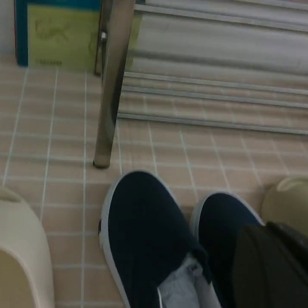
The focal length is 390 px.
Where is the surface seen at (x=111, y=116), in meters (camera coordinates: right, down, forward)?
(-0.049, -0.044, 0.446)

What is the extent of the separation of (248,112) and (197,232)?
12.13 inches

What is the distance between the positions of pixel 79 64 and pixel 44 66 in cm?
5.7

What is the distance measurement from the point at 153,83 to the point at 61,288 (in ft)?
1.318

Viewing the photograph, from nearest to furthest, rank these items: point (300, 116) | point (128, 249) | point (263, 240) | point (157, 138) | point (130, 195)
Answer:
point (263, 240) → point (128, 249) → point (130, 195) → point (157, 138) → point (300, 116)

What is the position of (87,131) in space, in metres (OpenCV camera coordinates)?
(-0.097, -0.033, 0.558)

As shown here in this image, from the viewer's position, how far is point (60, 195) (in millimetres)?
463

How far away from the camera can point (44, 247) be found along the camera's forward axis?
378 mm

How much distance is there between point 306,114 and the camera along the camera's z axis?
70.5 cm

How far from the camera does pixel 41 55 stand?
619 millimetres

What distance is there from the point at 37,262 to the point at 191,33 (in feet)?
1.594

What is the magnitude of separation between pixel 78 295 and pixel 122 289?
4.6 centimetres

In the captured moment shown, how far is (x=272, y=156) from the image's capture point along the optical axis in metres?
0.606

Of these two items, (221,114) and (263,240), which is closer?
(263,240)

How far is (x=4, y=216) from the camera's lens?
1.163 ft

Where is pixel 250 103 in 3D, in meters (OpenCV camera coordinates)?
(0.167, -0.089, 0.700)

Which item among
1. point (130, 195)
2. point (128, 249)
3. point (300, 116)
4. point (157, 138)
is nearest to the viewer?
point (128, 249)

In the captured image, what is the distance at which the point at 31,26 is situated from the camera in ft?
1.910

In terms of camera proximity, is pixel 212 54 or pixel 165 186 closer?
pixel 165 186

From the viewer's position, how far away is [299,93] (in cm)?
72.4

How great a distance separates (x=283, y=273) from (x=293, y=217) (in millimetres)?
386

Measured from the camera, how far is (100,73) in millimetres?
656

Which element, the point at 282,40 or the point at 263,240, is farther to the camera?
the point at 282,40
